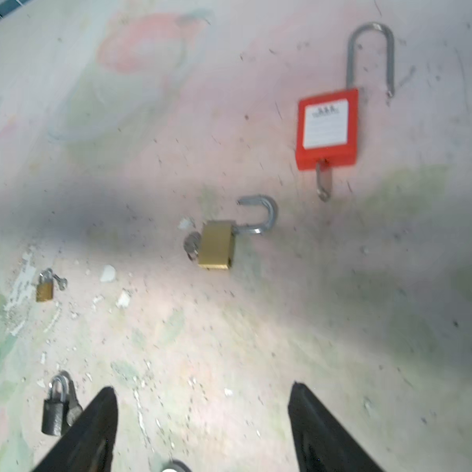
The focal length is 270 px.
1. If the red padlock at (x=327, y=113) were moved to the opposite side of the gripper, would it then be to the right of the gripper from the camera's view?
no
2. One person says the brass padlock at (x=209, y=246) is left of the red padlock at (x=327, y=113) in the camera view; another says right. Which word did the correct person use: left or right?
left
